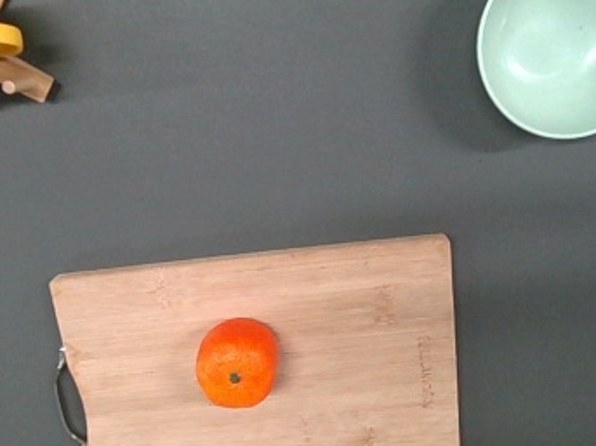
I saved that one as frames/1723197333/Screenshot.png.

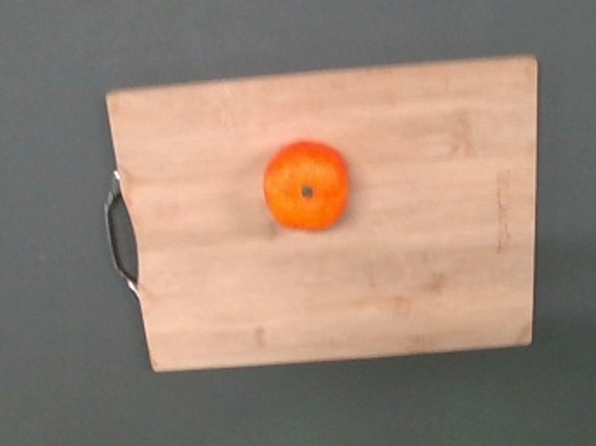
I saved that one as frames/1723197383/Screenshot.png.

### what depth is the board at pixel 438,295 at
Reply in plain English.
The board at pixel 438,295 sits 56 centimetres from the camera.

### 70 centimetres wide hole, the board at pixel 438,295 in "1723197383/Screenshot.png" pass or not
Yes.

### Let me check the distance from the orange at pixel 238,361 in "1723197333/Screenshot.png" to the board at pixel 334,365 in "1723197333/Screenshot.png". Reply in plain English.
As the crow flies, the orange at pixel 238,361 in "1723197333/Screenshot.png" to the board at pixel 334,365 in "1723197333/Screenshot.png" is 10 centimetres.

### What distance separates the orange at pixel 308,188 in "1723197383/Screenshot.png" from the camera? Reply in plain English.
Seen from the camera, the orange at pixel 308,188 in "1723197383/Screenshot.png" lies at a depth of 48 centimetres.

